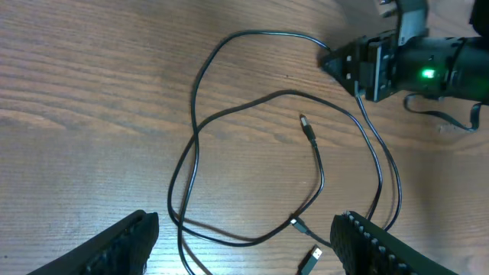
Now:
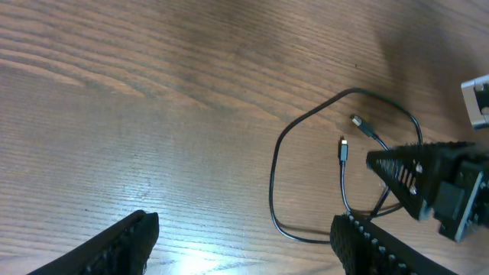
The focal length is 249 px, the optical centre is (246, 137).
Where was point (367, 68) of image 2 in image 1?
[299, 77]
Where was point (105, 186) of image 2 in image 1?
[28, 227]
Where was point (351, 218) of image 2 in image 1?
on the gripper
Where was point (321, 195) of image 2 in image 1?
[267, 208]
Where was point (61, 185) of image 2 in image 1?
out of view
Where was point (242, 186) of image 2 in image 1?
[182, 208]
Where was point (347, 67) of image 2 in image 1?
[278, 79]
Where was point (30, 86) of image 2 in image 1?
out of view
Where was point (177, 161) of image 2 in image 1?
[108, 191]
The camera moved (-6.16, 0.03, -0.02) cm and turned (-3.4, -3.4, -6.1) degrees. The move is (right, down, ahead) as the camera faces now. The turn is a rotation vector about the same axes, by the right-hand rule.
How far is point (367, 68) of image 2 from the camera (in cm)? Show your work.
Same point in image 1: (299, 77)
Lens distortion: small
Corrected for the turn = (299, 77) rotated by (3.4, 3.4, 6.1) degrees = (323, 67)
Disparity in x = 323 − 367 = -44 px
Pixels from centre = 323 − 246 = 77 px
Depth = (focal length × move right − pixels from centre × move ahead) / disparity = (249 × (-6.16) − 77 × (-0.02)) / (-44) = (-1533.84 − (-1.54)) / (-44) = -1532.3 / (-44) = 34.8 cm
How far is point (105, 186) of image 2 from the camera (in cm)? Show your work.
Same point in image 1: (28, 227)
Lens distortion: small
Corrected for the turn = (28, 227) rotated by (3.4, 3.4, 6.1) degrees = (49, 186)
Disparity in x = 49 − 105 = -56 px
Pixels from centre = 49 − 246 = -197 px
Depth = (focal length × move right − pixels from centre × move ahead) / disparity = (249 × (-6.16) − (-197) × (-0.02)) / (-56) = (-1533.84 − 3.94) / (-56) = -1537.78 / (-56) = 27.5 cm
